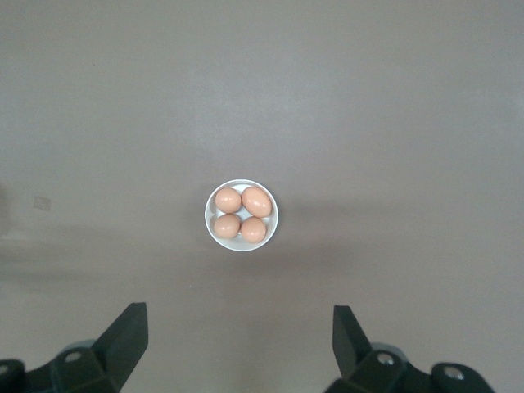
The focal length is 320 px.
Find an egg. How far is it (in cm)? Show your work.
Location: (255, 200)
Opposite edges: (244, 189), (269, 214)
Size in the image = √((269 - 244)² + (214 - 189)²) = 35 px
True size ≈ 5.6 cm
Depth = focal length × true size / size in the image = 320 × 5.6 / 35 = 51.2 cm
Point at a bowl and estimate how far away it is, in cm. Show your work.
Location: (237, 243)
Opposite edges: (205, 215), (277, 215)
Size in the image = 277 - 205 = 72 px
True size ≈ 12.1 cm
Depth = focal length × true size / size in the image = 320 × 12.1 / 72 = 53.8 cm
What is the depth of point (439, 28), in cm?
51.2
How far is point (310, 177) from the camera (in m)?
0.551
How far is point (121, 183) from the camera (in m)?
0.557
